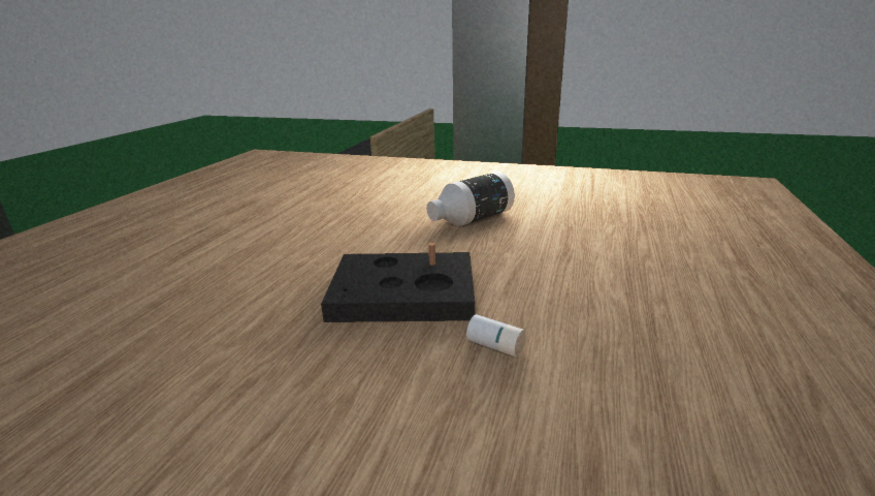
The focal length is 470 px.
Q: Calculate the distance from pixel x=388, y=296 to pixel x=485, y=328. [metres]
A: 0.115
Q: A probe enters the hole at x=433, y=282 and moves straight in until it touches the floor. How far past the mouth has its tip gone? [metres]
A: 0.009
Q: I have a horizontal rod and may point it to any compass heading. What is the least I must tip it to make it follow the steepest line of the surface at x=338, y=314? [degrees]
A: 90
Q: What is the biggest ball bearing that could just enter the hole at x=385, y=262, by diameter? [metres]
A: 0.030
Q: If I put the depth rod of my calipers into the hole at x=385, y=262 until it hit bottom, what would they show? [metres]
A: 0.006
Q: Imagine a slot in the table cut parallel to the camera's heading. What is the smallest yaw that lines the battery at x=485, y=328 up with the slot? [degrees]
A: 56
